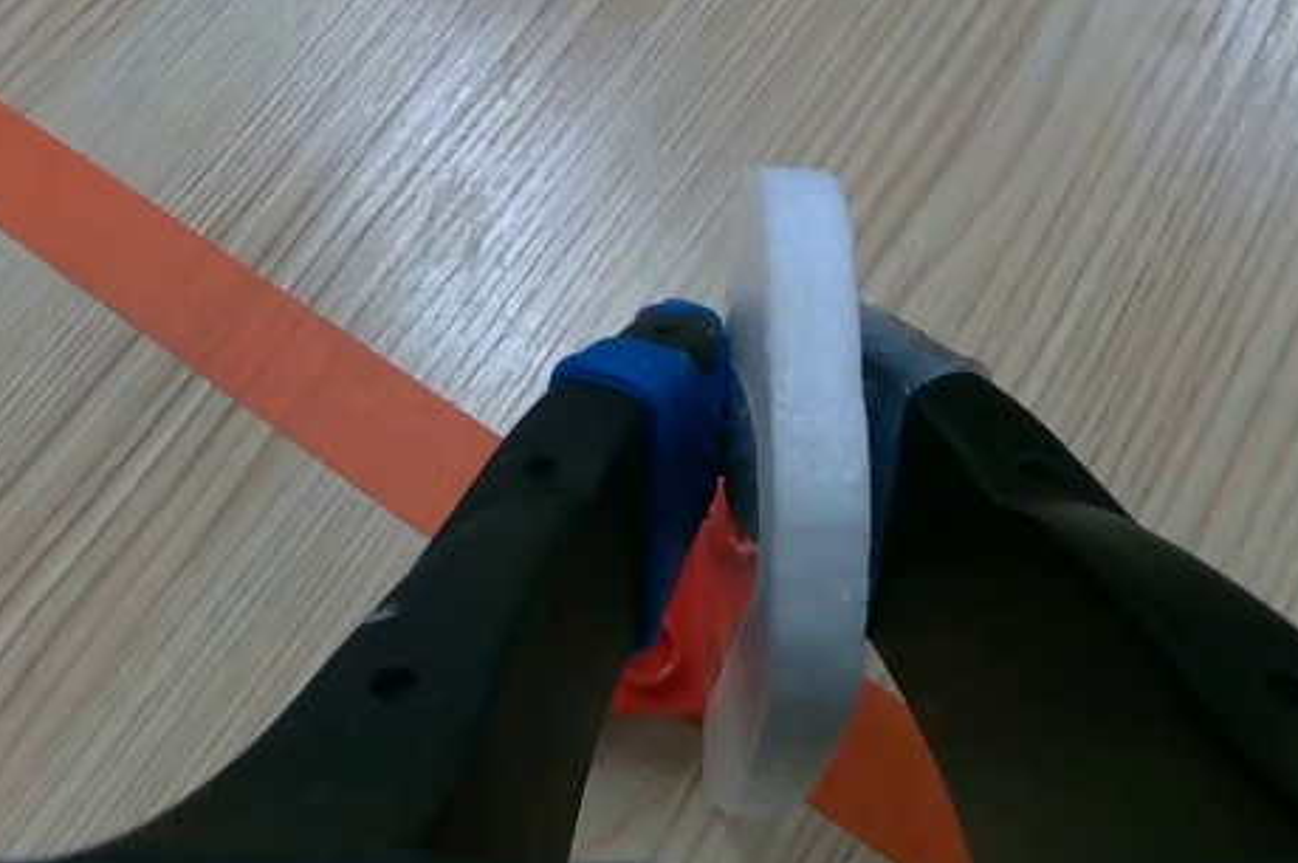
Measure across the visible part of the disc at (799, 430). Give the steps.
Real size: about 7.6 cm
Edge pixels: (778, 812), (814, 170)
Apparent size = sqrt((814 - 778)^2 + (812 - 170)^2) = 643 px
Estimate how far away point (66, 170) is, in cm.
21.2
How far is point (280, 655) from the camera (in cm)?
17.6
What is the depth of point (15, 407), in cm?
19.5
